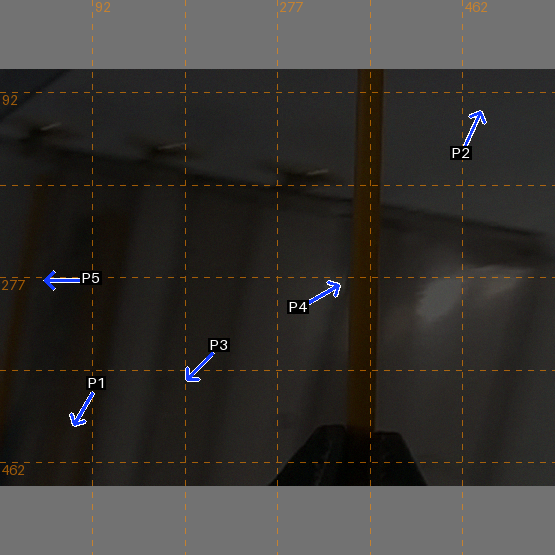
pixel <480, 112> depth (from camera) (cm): 33.6
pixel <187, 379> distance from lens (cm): 39.6
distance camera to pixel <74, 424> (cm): 42.9
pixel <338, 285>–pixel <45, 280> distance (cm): 18.5
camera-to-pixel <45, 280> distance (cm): 44.6
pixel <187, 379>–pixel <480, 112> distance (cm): 20.3
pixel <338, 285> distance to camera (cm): 36.0
